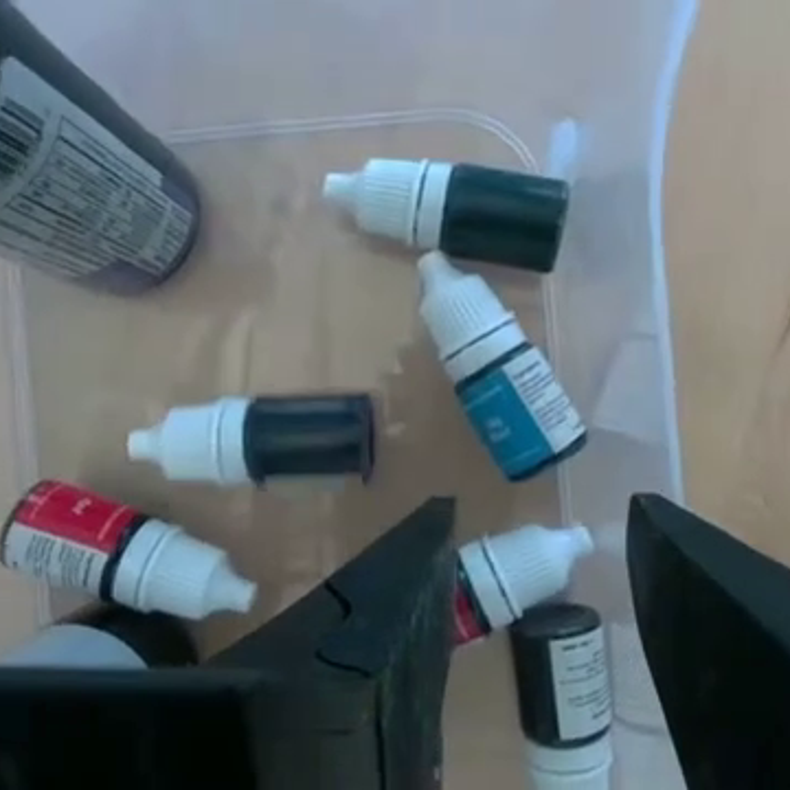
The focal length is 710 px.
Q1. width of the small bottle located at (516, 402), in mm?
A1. To grasp the small bottle located at (516, 402), the gripper must open about 17mm.

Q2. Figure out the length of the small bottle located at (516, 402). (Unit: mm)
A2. The maximum extent of the small bottle located at (516, 402) is roughly 52mm.

